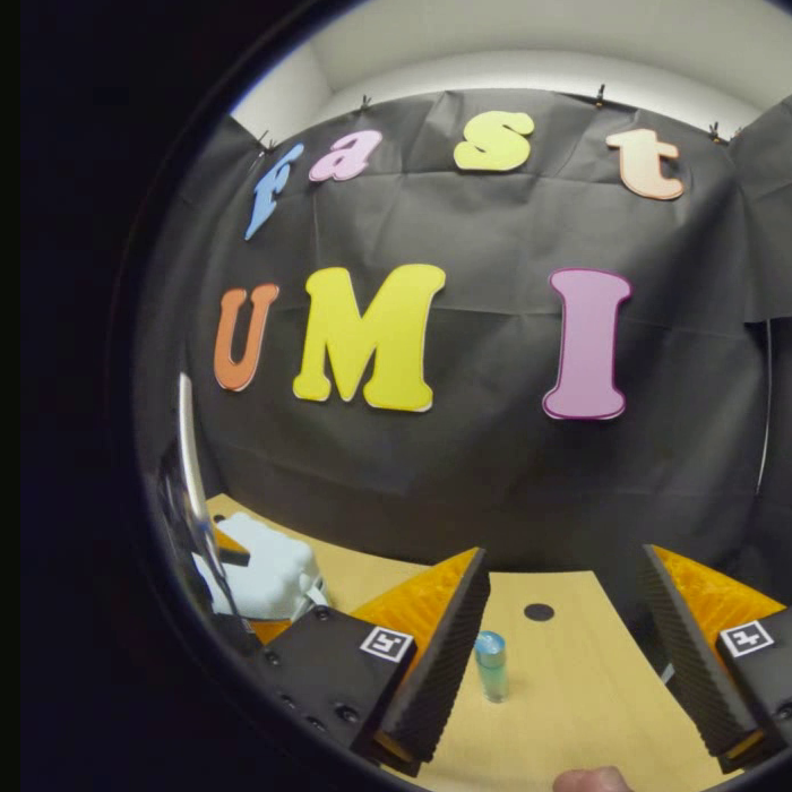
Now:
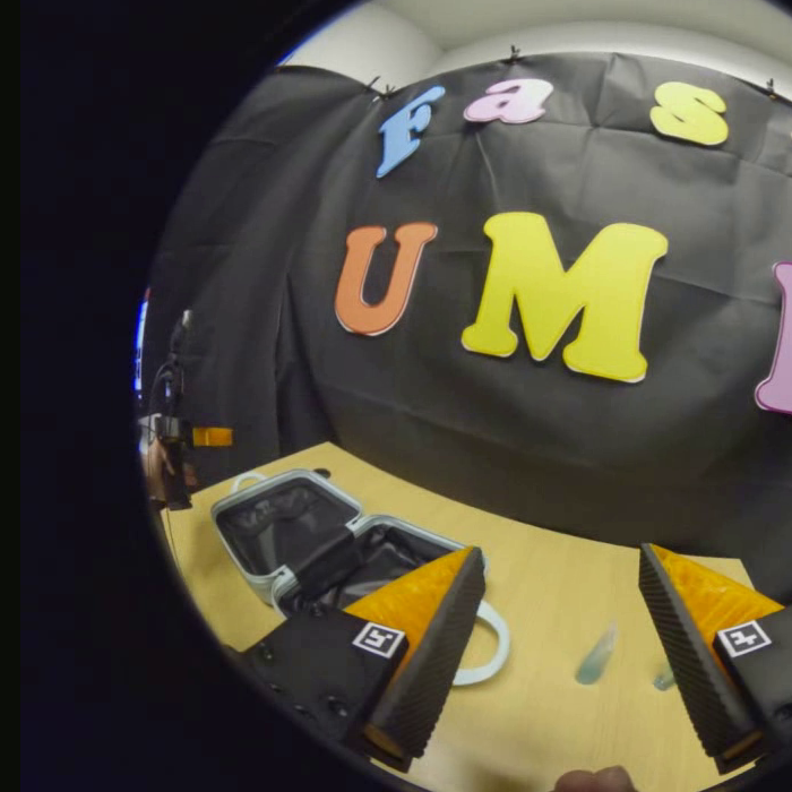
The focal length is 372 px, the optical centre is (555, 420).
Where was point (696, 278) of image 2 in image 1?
[475, 304]
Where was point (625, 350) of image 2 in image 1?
[411, 382]
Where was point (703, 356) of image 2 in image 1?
[483, 377]
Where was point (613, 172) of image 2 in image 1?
[399, 217]
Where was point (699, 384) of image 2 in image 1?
[482, 404]
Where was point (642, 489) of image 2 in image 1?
[444, 522]
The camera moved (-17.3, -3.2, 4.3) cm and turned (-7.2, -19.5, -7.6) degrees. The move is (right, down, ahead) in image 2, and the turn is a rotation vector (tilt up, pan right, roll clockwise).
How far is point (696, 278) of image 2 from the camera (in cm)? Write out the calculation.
In image 1: (475, 304)
Lens distortion: too large to triangulate
Depth by eye ~ 64.8 cm
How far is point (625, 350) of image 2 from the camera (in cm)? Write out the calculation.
In image 1: (411, 382)
Lens distortion: too large to triangulate
Depth by eye ~ 70.0 cm
